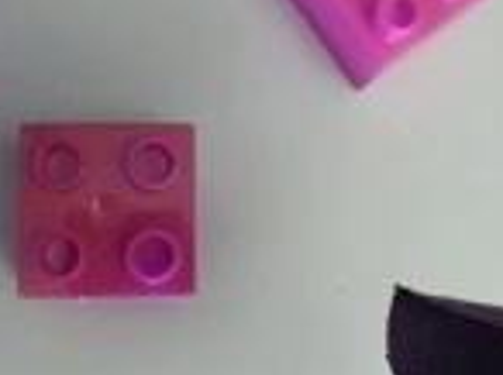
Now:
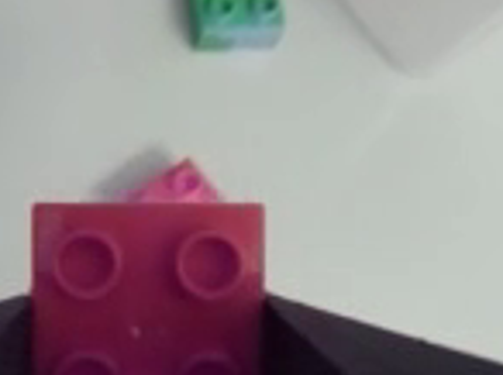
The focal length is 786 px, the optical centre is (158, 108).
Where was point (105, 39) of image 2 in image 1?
out of view
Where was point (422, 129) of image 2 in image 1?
out of view
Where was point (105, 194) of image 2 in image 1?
out of view
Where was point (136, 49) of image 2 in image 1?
out of view
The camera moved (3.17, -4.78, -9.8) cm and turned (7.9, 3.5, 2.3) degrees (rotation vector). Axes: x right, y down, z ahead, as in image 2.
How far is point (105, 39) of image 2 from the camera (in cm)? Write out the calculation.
In image 1: out of view, so can't triangulate
Estimated depth ≈ 29.5 cm
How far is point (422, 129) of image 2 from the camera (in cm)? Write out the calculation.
In image 1: out of view, so can't triangulate
Estimated depth ≈ 29.4 cm
